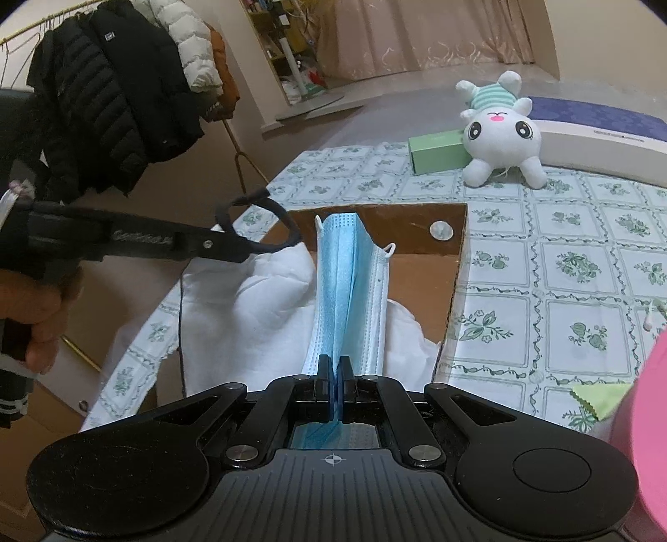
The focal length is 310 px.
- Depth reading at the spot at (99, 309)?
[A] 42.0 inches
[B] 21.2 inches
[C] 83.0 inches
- [A]
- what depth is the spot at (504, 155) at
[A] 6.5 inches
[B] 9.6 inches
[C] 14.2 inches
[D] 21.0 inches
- [C]
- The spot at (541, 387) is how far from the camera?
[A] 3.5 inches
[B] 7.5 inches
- [B]
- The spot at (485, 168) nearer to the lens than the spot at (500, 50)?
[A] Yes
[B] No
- [A]
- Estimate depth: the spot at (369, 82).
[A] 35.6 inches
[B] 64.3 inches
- [B]
